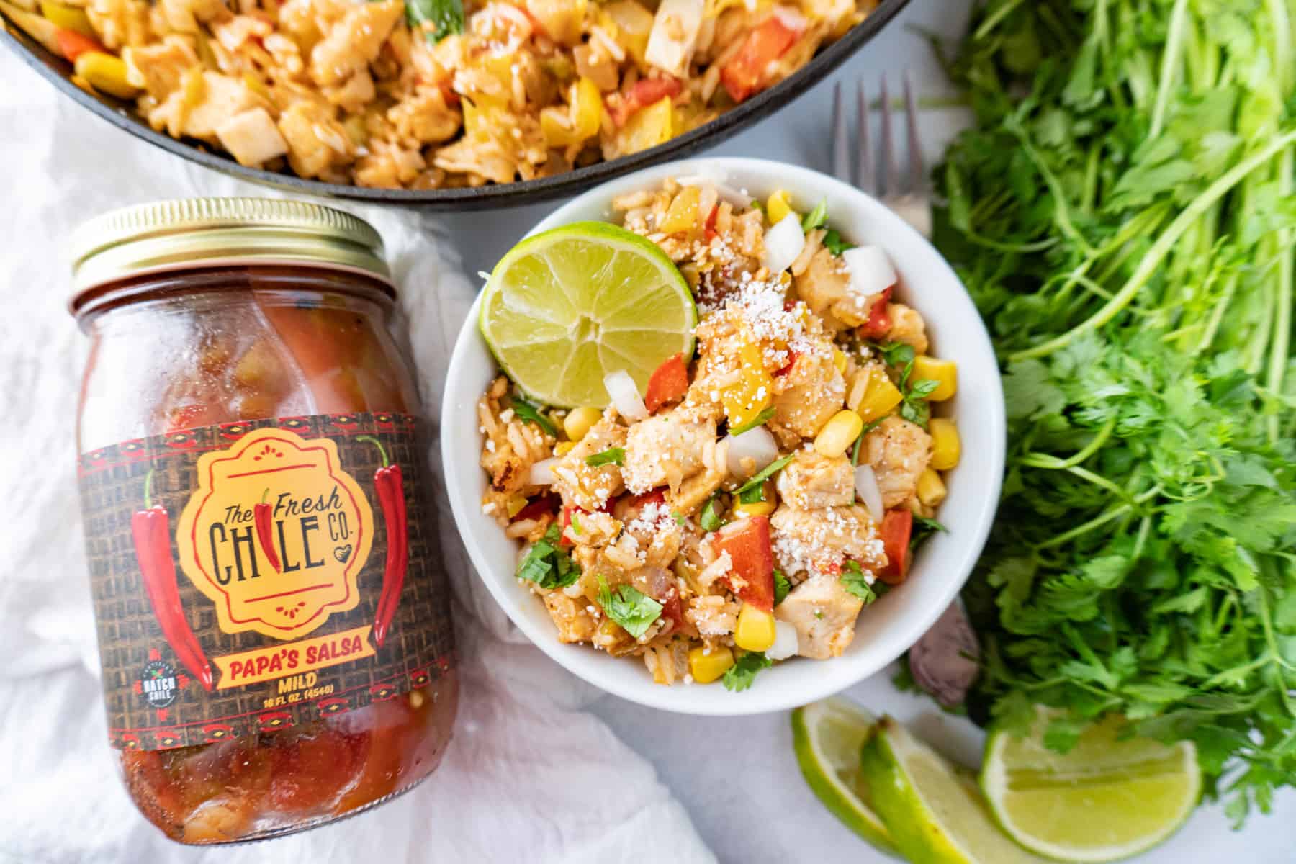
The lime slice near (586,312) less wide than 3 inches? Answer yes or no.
Yes.
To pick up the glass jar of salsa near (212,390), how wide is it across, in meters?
0.074
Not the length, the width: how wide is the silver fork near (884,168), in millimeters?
25
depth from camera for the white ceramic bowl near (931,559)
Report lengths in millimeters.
240
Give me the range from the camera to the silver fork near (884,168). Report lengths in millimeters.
291
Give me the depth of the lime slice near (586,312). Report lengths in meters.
0.230
